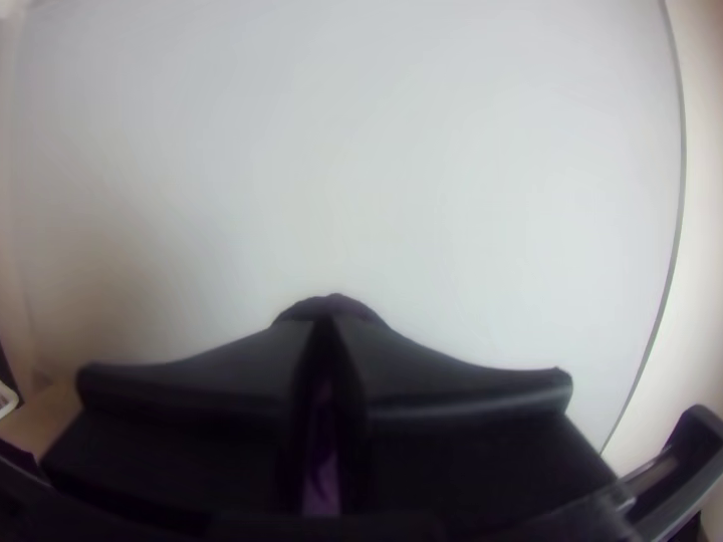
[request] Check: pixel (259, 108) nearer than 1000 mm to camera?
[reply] yes
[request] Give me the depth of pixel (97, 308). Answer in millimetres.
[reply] around 705 mm
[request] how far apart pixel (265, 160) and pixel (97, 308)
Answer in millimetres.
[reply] around 620 mm
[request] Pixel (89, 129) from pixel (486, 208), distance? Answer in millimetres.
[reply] around 865 mm
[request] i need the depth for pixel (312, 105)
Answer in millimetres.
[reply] around 518 mm
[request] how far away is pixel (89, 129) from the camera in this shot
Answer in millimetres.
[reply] around 566 mm
